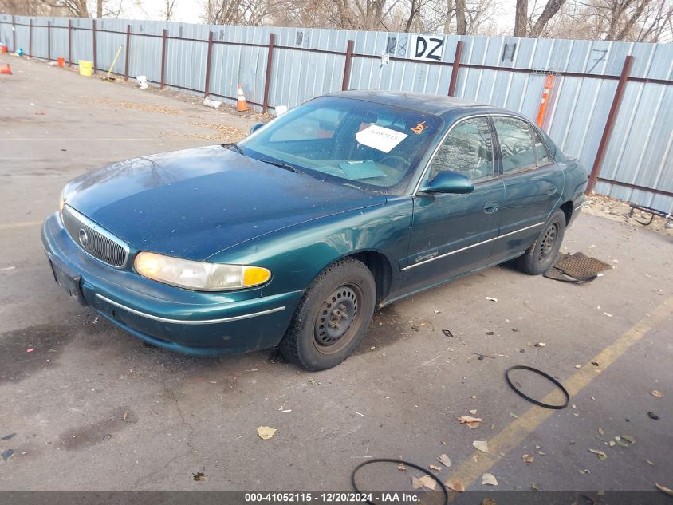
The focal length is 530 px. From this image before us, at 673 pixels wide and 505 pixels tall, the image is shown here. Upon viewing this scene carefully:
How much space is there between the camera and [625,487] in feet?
9.21

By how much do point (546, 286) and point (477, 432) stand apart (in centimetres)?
286

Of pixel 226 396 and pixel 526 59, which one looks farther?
pixel 526 59

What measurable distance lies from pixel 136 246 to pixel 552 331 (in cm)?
340

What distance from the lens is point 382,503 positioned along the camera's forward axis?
98.8 inches

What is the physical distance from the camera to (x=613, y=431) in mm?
3251

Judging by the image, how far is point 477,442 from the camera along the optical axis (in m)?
3.01

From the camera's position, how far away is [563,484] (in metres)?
2.76

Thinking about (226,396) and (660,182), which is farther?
(660,182)

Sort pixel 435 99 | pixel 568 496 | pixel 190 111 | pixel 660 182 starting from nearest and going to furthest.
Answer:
pixel 568 496 → pixel 435 99 → pixel 660 182 → pixel 190 111

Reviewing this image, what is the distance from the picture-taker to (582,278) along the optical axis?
230 inches

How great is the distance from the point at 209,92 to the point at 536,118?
1277cm

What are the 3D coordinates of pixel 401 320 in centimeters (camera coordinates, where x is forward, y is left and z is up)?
(433, -53, -55)

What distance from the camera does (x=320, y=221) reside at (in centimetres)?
315

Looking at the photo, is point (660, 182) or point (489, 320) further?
point (660, 182)

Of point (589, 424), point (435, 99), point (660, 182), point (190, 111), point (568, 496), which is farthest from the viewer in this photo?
point (190, 111)

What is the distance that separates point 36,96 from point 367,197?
52.2 feet

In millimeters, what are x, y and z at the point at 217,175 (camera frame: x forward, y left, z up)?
(3661, 820, 532)

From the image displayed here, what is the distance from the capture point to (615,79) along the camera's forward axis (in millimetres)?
9394

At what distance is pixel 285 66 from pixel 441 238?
544 inches

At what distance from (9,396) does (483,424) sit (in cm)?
267

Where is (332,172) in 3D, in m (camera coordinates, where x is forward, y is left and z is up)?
(3.81, 0.03, 0.57)

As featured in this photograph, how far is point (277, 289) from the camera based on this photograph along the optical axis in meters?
2.96
